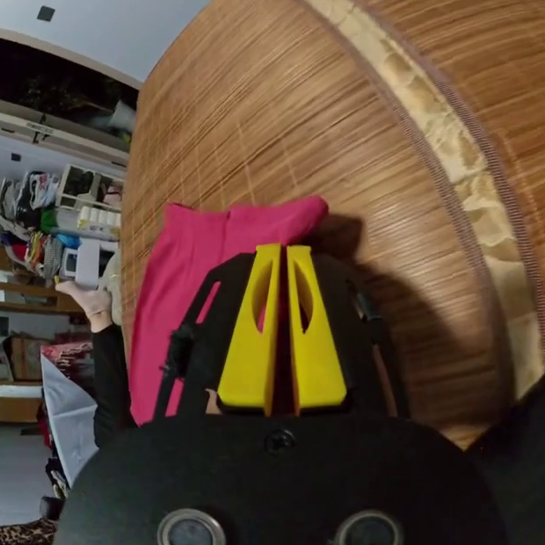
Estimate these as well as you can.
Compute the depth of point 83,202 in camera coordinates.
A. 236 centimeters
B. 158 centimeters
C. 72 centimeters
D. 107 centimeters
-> A.
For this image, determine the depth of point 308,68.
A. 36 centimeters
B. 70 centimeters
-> A.
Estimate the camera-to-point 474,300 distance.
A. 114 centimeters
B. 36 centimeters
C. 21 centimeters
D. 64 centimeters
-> C.
